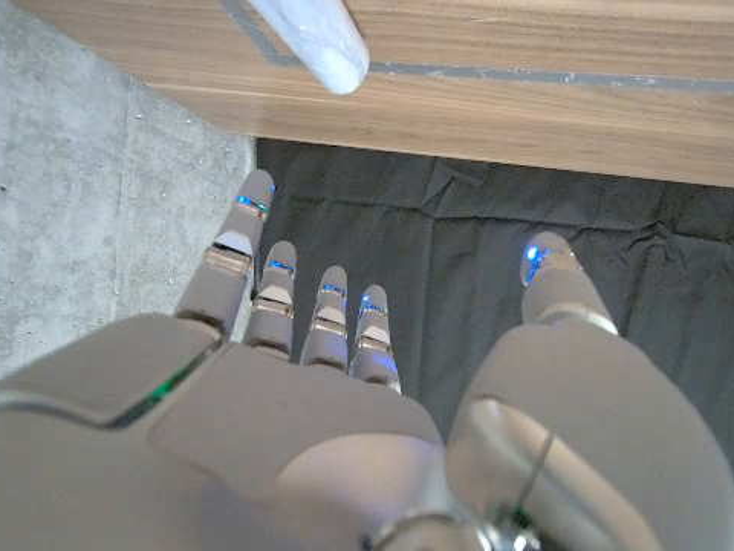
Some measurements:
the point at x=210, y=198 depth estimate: 24.5 inches
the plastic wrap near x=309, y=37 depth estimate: 8.4 inches
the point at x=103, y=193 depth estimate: 17.4 inches
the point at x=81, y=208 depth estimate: 16.5 inches
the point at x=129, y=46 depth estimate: 14.6 inches
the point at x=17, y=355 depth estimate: 14.7 inches
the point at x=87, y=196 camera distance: 16.7 inches
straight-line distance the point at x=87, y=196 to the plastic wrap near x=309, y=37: 14.2 inches
